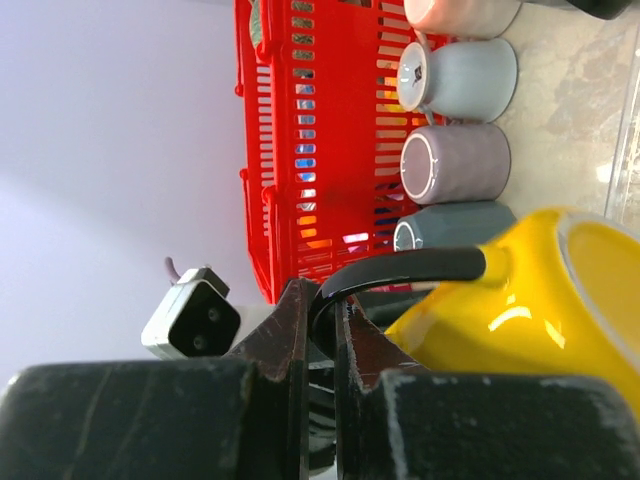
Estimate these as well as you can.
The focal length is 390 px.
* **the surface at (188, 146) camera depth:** 76.8 cm
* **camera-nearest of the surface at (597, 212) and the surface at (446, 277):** the surface at (446, 277)
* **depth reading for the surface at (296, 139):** 41.8 cm
